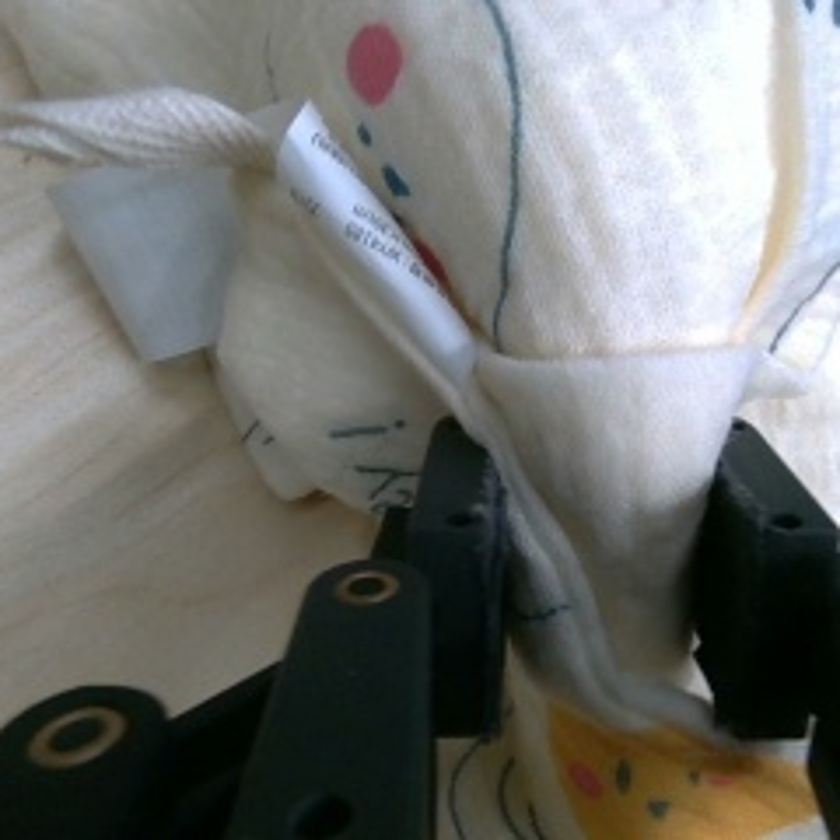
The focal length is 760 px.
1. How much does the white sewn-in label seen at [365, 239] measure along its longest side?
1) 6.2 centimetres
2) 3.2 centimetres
2
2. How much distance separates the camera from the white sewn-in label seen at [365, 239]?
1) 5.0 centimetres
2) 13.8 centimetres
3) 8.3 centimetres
3
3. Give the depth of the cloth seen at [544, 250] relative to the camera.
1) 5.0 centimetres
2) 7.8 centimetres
2
